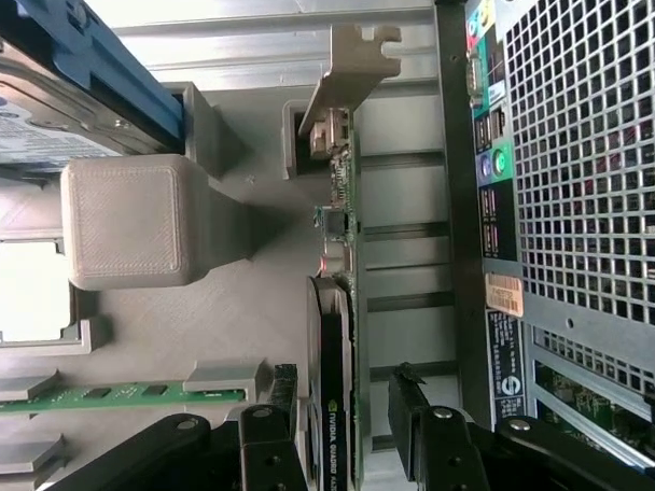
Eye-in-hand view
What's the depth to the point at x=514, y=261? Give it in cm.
18.7 cm
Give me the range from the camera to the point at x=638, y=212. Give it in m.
0.115 m
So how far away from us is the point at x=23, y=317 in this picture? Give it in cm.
20.9 cm
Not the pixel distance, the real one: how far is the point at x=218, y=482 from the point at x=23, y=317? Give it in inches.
6.8 in
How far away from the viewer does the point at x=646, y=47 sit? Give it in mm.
108 mm
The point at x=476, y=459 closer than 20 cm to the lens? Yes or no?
Yes
